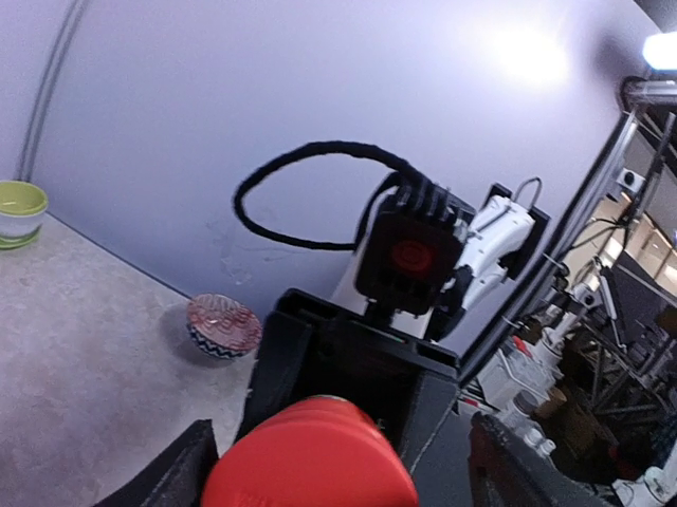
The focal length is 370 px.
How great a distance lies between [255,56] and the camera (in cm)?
54.0

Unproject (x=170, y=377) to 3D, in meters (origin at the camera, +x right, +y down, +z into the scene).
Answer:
(-0.216, 0.158, 0.427)

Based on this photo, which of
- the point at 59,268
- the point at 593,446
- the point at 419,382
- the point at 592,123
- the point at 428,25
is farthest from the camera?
the point at 593,446

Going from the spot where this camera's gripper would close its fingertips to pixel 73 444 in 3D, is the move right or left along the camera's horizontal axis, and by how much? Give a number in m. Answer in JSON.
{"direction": "left", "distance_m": 0.265}

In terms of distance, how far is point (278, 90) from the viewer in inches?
22.03

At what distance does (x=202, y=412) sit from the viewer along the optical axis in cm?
40.8

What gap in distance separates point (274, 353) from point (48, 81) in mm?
752

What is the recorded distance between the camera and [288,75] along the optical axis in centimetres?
55.1

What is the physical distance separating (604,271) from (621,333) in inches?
4.52

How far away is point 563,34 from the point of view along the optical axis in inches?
19.85

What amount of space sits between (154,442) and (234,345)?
0.19 meters

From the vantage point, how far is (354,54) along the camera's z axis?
53.8 cm

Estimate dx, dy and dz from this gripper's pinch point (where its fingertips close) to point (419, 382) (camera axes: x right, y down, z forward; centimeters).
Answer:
(3.3, 0.6, 6.0)

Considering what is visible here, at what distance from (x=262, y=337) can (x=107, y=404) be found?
1.033 feet

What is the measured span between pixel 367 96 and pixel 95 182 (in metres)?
0.53

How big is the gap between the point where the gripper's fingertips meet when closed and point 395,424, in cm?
6.9

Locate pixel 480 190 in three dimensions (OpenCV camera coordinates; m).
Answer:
(0.243, -0.109, 0.608)

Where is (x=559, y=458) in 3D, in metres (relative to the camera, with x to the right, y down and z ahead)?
(1.650, 1.545, 2.182)

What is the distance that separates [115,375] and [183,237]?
0.32 meters

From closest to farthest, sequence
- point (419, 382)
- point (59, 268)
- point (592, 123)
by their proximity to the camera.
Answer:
point (419, 382), point (59, 268), point (592, 123)

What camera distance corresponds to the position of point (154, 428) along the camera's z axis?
0.35 metres

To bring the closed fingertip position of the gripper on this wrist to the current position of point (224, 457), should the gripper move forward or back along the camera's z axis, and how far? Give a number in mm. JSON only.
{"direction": "back", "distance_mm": 22}

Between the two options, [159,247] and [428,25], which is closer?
[428,25]

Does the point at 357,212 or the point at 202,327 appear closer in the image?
the point at 202,327

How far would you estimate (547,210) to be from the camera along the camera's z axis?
61.7 centimetres

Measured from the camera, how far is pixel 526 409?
638mm
